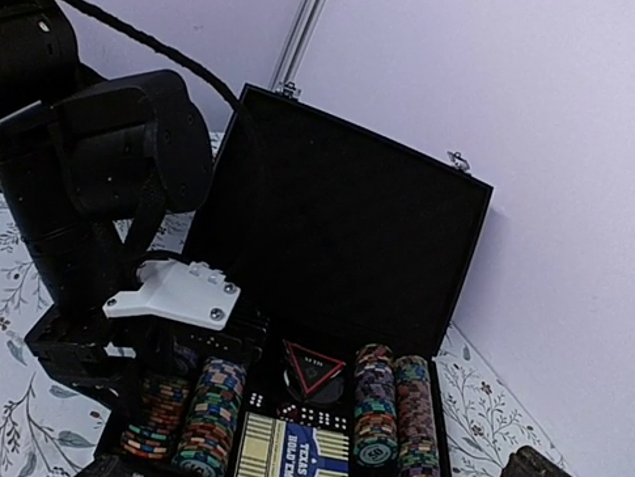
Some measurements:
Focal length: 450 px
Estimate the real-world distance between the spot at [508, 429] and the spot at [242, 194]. 41.3 centimeters.
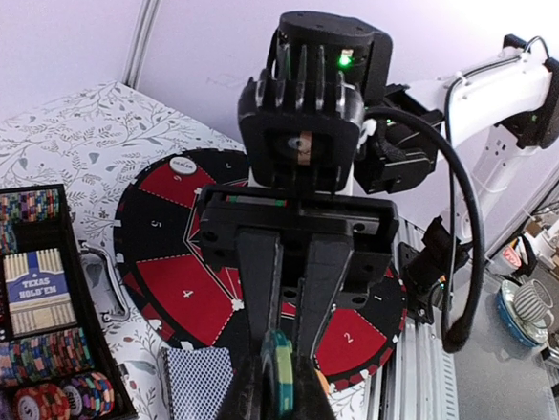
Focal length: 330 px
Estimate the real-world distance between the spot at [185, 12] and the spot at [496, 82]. 65.7 centimeters.
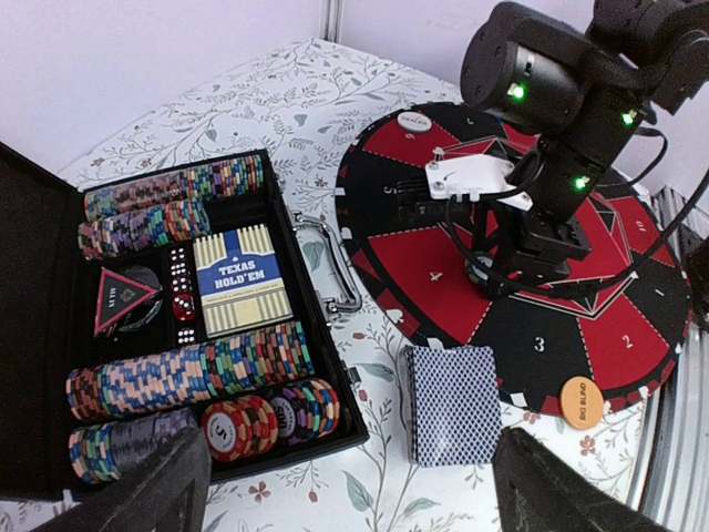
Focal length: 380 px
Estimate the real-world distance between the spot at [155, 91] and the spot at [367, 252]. 39.3 centimeters.
